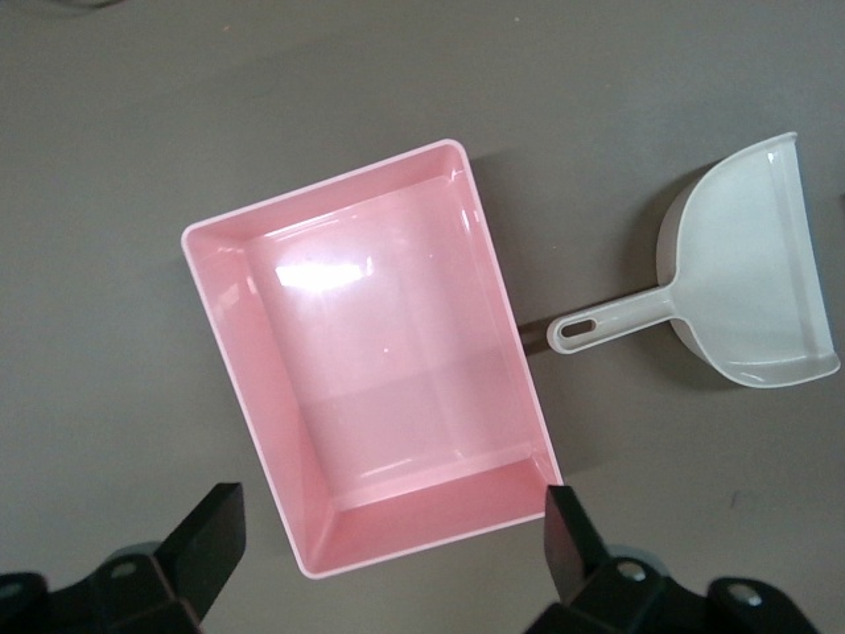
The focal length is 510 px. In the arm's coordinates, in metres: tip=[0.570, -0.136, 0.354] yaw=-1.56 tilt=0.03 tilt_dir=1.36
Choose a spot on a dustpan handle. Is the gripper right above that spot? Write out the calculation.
Dustpan handle: at (590, 326)
Spot straight below the gripper: (427, 355)
Error right in the picture: about 0.149 m
Error up in the picture: about 0.031 m
Picture right, in the arm's axes = (cos(yaw), sin(yaw)) = (cos(-1.56), sin(-1.56)) = (0.011, -1.000)
Picture up, in the arm's axes = (-sin(yaw), cos(yaw)) = (1.000, 0.011)
Move = error right * picture right + error up * picture up = 0.149 * (0.011, -1.000) + 0.031 * (1.000, 0.011) = (0.033, -0.149) m
Goal = tip + move = (0.570, -0.136) + (0.033, -0.149) = (0.603, -0.285) m
Length of the move = sqrt(0.033^2 + (-0.149)^2) = 0.153 m
Lined up (within 0.02 m)? 0.153 >= 0.02, so no
